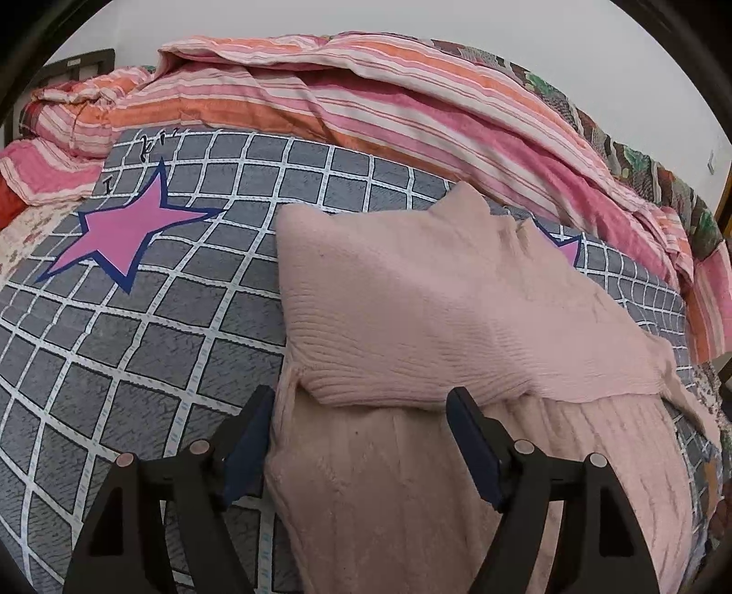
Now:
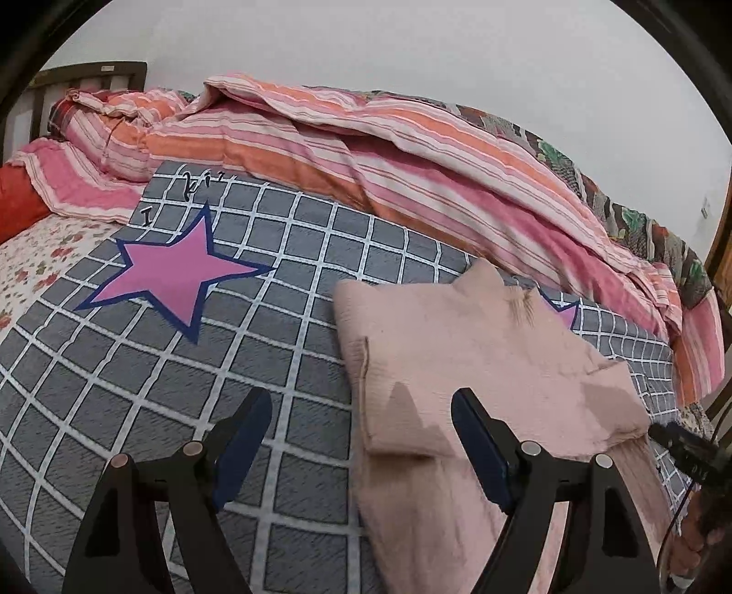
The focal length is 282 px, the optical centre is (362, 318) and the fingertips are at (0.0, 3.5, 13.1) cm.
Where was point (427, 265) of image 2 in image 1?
[397, 192]
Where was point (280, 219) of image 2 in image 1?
[232, 161]
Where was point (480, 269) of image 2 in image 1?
[461, 193]
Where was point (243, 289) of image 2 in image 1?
[187, 233]
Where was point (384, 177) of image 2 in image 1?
[346, 107]
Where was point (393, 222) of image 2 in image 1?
[358, 151]
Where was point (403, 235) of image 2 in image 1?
[367, 161]
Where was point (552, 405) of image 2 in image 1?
[556, 350]
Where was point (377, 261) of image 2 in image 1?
[339, 191]
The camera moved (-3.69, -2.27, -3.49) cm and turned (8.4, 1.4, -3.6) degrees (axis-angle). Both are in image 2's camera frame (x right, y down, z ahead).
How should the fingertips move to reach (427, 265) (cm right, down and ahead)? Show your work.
Match in image 1: (397, 192)
Lens distortion: small
With the camera's turn undone = (397, 192) rotated by (-8.4, -1.4, 3.6) degrees = (395, 241)
Shift in x = 395 - 427 = -32 px
Pixels from centre = 395 - 362 = 33 px
Depth = (focal length * move right - pixels from centre * move ahead) / shift = (282 * (-3.69) - 33 * (-3.49)) / (-32) = (-1040.58 - (-115.17)) / (-32) = -925.41 / (-32) = 28.9 cm
Right of the camera ~ 6.8 cm
Down from the camera ~ -5.6 cm
Offset = (right, down, depth) - fingertips = (6.8, -5.6, 28.9) - (0.0, 3.5, 13.1) = (6.8, -9.1, 15.8) cm
Between the fingers? no
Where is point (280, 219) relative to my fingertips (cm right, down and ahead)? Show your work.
Match in image 1: (232, 161)
Lens distortion: too large to triangulate
Estimated depth ~ 27.4 cm
Right of the camera ~ -8.6 cm
Down from the camera ~ -10.4 cm
Offset = (right, down, depth) - fingertips = (-8.6, -10.4, 27.4) - (0.0, 3.5, 13.1) = (-8.6, -13.9, 14.3) cm
Between the fingers? no
